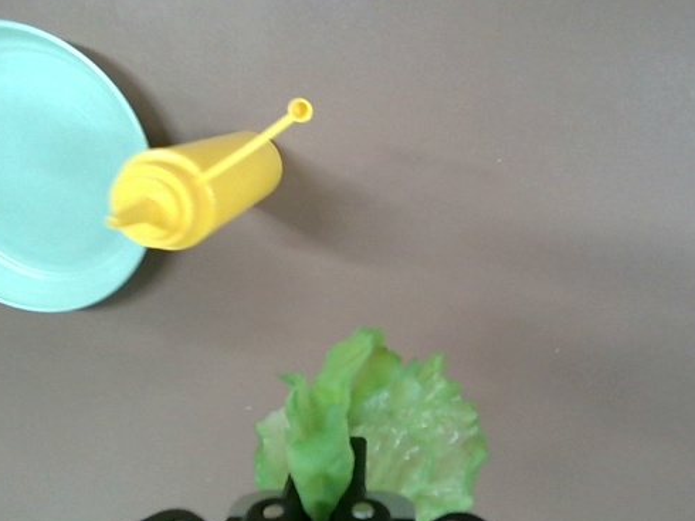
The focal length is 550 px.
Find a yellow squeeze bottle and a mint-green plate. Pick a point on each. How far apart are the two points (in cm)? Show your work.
Yellow squeeze bottle: at (173, 193), depth ≈ 23.6 cm
Mint-green plate: at (24, 134), depth ≈ 38.6 cm
Gap in the image plane ≈ 17.3 cm
Depth gap = 38.6 − 23.6 = 15.0 cm
Straight-line distance = √(gap in the image plane² + depth gap²) = √(17.3² + 15.0²) = 22.9 cm
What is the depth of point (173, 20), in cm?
35.9
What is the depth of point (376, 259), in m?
0.390
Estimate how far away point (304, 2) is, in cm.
34.7
